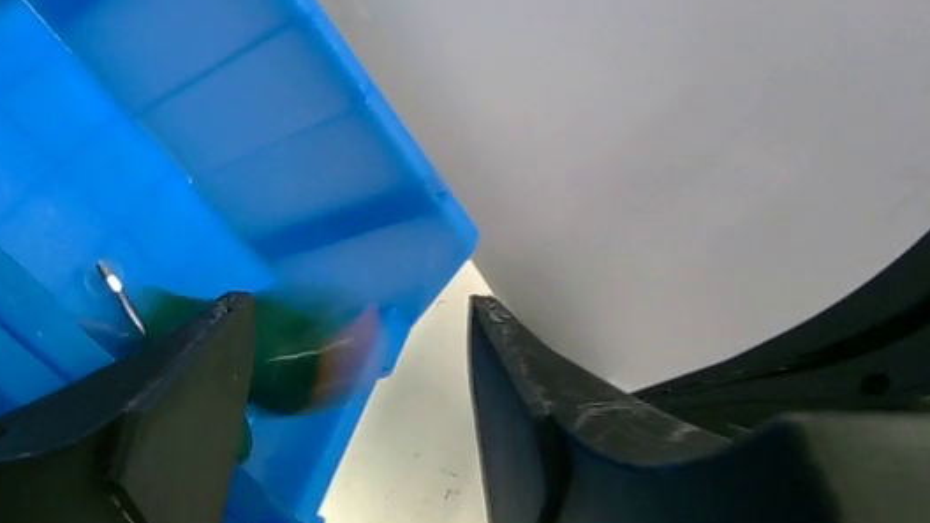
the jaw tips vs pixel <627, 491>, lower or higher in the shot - higher
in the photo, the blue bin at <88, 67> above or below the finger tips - above
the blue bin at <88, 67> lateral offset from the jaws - left 11.9cm
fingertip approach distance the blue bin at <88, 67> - 15.2cm
